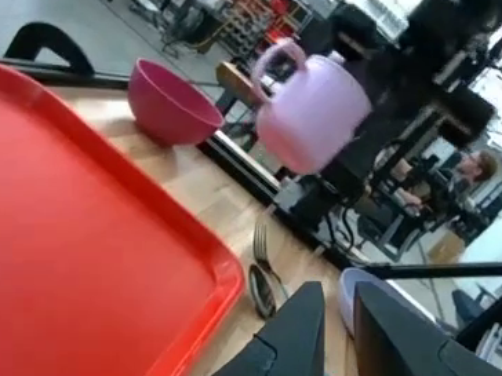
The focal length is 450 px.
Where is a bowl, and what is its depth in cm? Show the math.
Position in the image: (178, 116)
Endpoints: (128, 81), (206, 137)
Size in pixels = sqrt((206 - 128)^2 + (137 - 81)^2) = 96 px
Actual size ≈ 12.7 cm
Depth = focal length * actual size / size in pixels = 450 * 12.7 / 96 = 59.5 cm
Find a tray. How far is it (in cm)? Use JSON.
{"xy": [48, 281], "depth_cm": 32.1}
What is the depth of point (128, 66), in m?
3.441
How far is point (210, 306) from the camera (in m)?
0.423
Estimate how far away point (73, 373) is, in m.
0.278
